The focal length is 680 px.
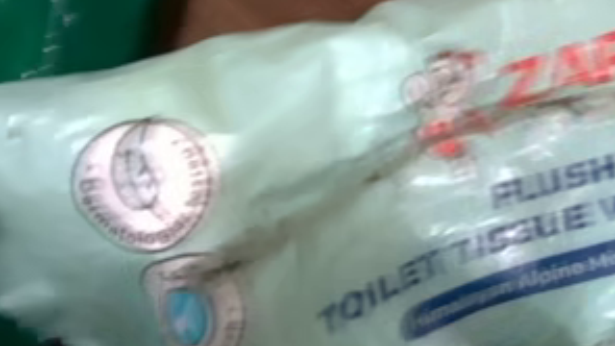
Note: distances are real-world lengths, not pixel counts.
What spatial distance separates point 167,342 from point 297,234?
20mm

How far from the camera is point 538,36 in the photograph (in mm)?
86

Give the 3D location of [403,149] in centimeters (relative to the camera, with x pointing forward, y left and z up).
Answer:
(8.3, -1.2, 0.3)

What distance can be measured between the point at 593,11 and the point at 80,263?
71 millimetres

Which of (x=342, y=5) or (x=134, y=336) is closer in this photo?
(x=134, y=336)

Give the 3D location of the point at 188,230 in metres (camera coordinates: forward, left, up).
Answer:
(0.077, 0.013, -0.006)

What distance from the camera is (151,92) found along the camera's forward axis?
0.075 metres

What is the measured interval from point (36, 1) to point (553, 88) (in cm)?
6.8

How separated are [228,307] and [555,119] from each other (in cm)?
4.8

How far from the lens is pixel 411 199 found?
84mm

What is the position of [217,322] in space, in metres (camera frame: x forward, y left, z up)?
(0.080, 0.010, -0.017)

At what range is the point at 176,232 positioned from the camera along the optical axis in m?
0.077

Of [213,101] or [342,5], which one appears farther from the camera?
[342,5]

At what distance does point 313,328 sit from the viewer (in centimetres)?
8.3

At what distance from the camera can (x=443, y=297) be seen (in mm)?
85

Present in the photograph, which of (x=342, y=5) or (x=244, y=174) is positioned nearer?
(x=244, y=174)

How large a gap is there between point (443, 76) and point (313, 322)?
0.111 ft

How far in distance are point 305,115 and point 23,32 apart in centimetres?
3.9

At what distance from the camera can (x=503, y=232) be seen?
0.086 m

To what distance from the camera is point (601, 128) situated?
88 mm

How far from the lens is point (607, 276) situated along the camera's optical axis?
9.0 cm
